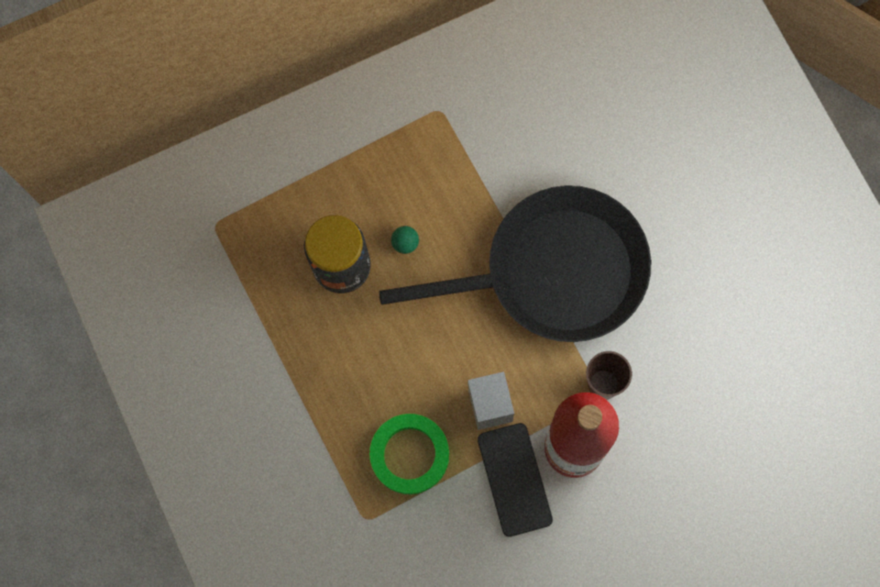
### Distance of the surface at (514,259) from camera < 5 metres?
Yes

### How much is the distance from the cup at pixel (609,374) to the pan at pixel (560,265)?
0.18 metres

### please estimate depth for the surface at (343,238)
2.08 metres

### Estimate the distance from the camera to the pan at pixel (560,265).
2.20 metres

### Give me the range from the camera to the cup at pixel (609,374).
2.16 metres

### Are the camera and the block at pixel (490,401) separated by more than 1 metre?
Yes

